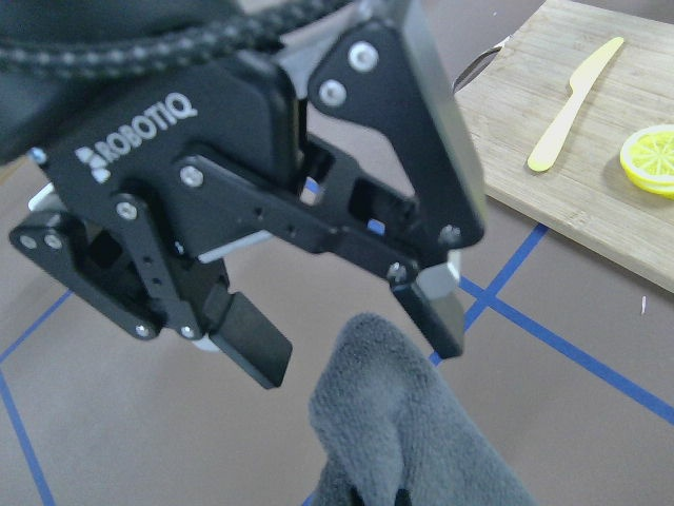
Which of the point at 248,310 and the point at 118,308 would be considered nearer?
the point at 118,308

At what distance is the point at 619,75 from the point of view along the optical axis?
44.9 cm

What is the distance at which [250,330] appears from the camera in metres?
0.18

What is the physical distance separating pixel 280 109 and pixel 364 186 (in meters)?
0.04

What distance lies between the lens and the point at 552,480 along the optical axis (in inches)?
12.64

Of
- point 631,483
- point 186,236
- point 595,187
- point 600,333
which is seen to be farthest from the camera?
point 595,187

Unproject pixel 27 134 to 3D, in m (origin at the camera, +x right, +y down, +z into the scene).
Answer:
(-0.069, -0.026, 0.108)

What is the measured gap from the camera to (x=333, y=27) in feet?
0.32

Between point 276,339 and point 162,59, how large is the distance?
4.87 inches

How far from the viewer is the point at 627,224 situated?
0.38m

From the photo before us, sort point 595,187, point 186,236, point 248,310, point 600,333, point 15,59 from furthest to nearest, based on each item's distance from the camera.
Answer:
point 595,187
point 600,333
point 248,310
point 186,236
point 15,59

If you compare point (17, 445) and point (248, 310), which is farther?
point (17, 445)

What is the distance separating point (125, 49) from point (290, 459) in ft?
1.18

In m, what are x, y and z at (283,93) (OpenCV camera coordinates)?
(-0.012, -0.035, 0.109)

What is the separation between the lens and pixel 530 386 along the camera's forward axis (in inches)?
13.99

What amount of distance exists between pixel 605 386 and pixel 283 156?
318mm

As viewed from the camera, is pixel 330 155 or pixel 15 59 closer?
pixel 15 59

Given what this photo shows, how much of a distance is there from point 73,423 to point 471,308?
407mm

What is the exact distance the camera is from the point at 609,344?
35.1 cm

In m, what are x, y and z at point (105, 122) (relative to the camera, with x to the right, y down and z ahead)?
(-0.056, -0.031, 0.117)

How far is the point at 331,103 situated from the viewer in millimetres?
104

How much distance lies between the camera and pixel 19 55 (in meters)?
0.10

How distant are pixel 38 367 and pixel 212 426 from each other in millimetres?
255
